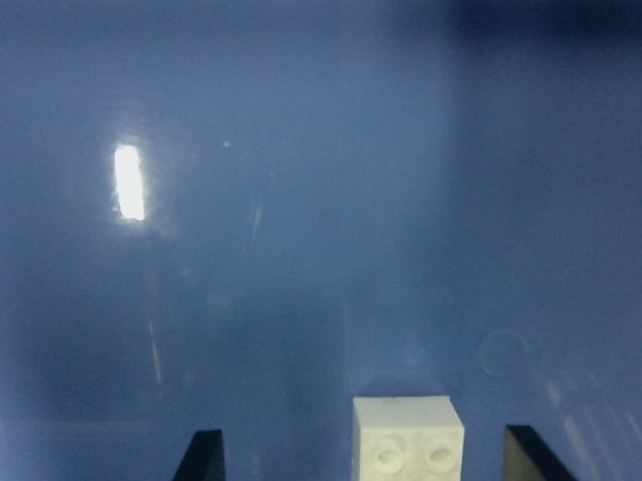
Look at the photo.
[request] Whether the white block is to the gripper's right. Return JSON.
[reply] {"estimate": true}
